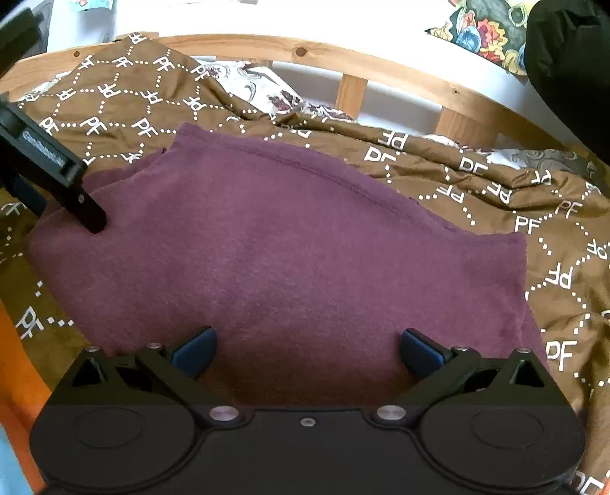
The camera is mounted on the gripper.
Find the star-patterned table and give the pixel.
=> I can't see the star-patterned table here.
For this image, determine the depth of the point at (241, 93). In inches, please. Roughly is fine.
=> Around 17 inches.
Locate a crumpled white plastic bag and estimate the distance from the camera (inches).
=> There isn't a crumpled white plastic bag in this view.
